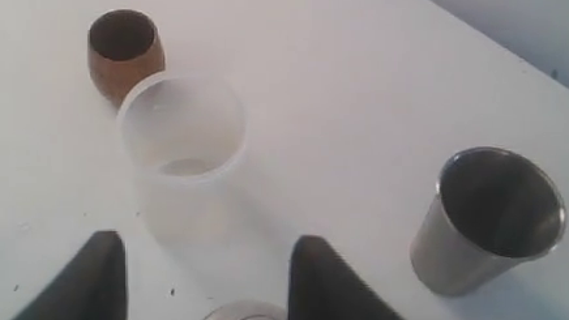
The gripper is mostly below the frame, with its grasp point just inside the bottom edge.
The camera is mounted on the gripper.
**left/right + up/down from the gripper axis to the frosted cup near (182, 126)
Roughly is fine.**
14 millimetres to the left, 123 millimetres down.

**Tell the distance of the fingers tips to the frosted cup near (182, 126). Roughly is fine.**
447 millimetres.

